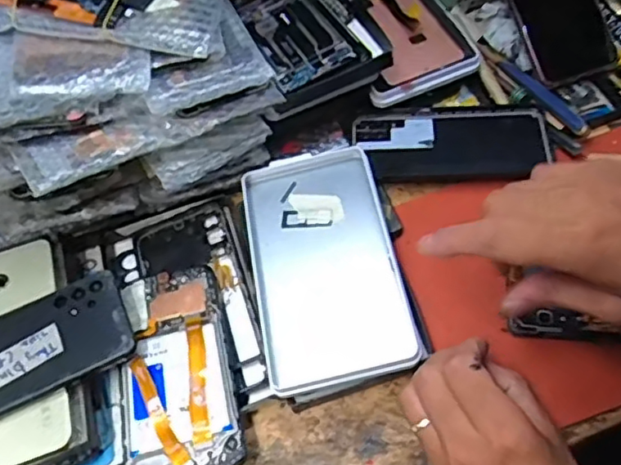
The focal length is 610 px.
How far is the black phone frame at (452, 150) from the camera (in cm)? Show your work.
Edge pixels: (351, 145), (549, 140)
Physical size ≈ 16.6 cm
Size in pixels = √((549 - 351)² + (145 - 140)²) = 198 px
Depth = focal length · physical size / size in pixels = 610 · 16.6 / 198 = 51.1 cm
